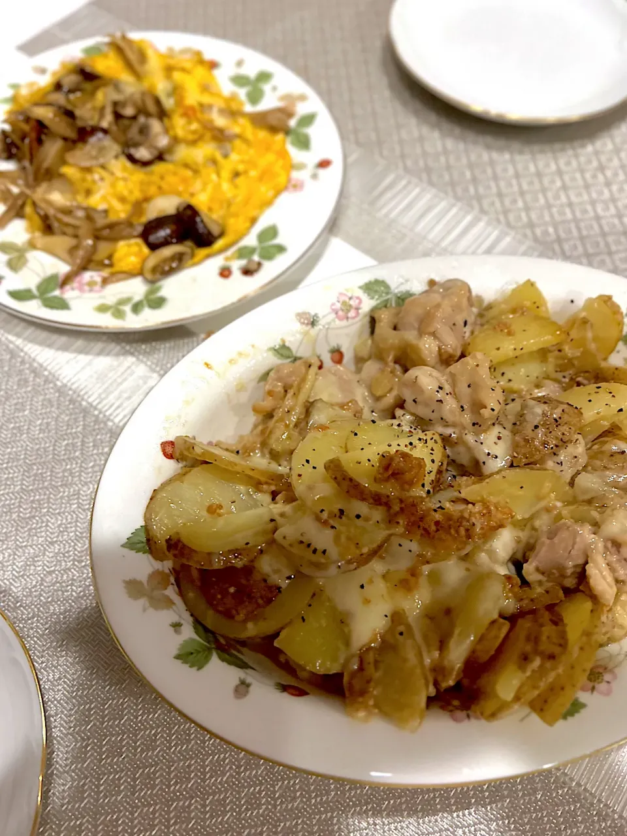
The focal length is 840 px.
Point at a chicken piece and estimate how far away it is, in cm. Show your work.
Pixel: (462, 411)
Edge pixels: (427, 366), (504, 466)
Size in the image = sqrt((504 - 427)**2 + (466 - 366)**2) = 126 px
True size ~ 5.5 cm
Depth = focal length * true size / size in the image = 840 * 5.5 / 126 = 36.7 cm
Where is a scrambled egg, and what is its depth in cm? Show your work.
Pixel: (193, 161)
Edge pixels: (17, 96), (283, 187)
Size in the image = sqrt((283 - 17)**2 + (187 - 96)**2) = 281 px
True size ~ 18.0 cm
Depth = focal length * true size / size in the image = 840 * 18.0 / 281 = 53.8 cm
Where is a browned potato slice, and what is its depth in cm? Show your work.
Pixel: (259, 618)
Edge pixels: (185, 605), (303, 609)
Size in the image = sqrt((303 - 185)**2 + (609 - 605)**2) = 118 px
True size ~ 4.6 cm
Depth = focal length * true size / size in the image = 840 * 4.6 / 118 = 32.7 cm
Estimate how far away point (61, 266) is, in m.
0.48
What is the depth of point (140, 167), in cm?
54.1
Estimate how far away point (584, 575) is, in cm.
32.4
